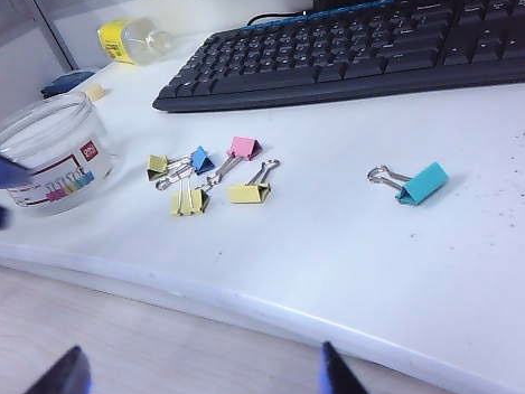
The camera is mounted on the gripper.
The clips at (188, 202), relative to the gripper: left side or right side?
left
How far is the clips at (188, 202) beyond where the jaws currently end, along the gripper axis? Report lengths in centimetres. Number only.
22.6
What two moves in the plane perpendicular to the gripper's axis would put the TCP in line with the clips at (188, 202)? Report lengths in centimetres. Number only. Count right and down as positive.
(-4.3, 13.6)
